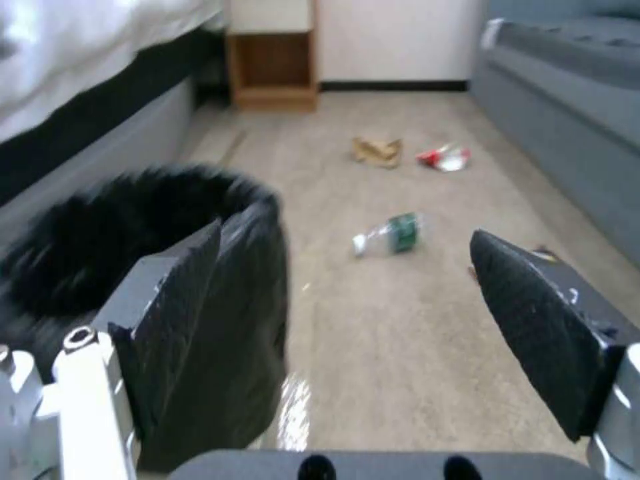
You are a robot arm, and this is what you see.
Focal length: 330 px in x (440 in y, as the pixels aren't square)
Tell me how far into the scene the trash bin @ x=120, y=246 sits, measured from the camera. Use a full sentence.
In camera coordinates, the trash bin @ x=120, y=246 has a depth of 427 millimetres.

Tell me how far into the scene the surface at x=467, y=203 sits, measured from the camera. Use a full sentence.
In camera coordinates, the surface at x=467, y=203 has a depth of 944 millimetres.

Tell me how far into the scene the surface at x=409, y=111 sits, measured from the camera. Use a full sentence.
In camera coordinates, the surface at x=409, y=111 has a depth of 1570 millimetres.

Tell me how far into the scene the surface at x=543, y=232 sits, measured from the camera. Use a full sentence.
In camera coordinates, the surface at x=543, y=232 has a depth of 832 millimetres.

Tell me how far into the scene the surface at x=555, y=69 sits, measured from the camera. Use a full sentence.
In camera coordinates, the surface at x=555, y=69 has a depth of 973 millimetres.

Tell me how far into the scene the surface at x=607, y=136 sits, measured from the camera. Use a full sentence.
In camera coordinates, the surface at x=607, y=136 has a depth of 777 millimetres.

